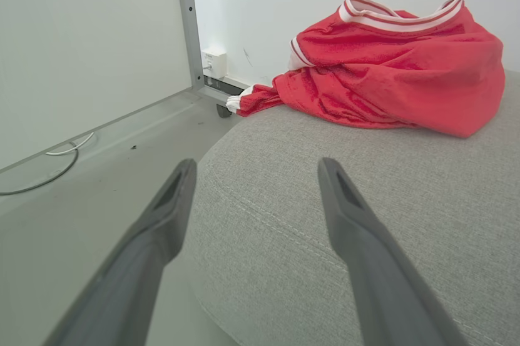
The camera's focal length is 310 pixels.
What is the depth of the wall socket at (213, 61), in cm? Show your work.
Actual span ≈ 10.6 cm
Edge pixels: (213, 48), (215, 78)
Span in pixels = √((215 − 213)² + (78 − 48)²) = 30 px
Depth = focal length × actual span ÷ span in pixels = 310 × 10.6 ÷ 30 = 109.5 cm
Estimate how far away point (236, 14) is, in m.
1.004
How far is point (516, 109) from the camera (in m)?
0.343
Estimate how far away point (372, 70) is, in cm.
31.3
